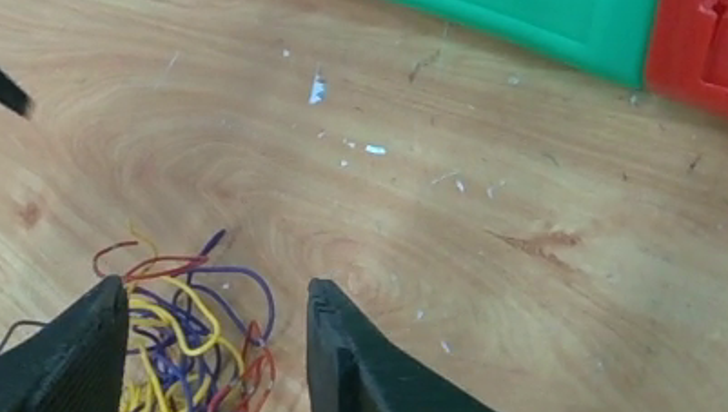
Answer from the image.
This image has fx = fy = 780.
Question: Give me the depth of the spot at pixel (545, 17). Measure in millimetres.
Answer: I'd estimate 233 mm.

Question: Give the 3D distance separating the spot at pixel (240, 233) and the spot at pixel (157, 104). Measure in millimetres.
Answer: Roughly 94 mm in a straight line.

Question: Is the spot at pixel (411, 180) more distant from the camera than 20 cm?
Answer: Yes.

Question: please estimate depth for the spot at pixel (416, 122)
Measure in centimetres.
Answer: That's 28.8 cm.

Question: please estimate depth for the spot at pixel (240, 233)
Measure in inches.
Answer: Close to 12.2 in.

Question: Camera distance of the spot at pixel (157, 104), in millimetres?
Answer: About 364 mm.

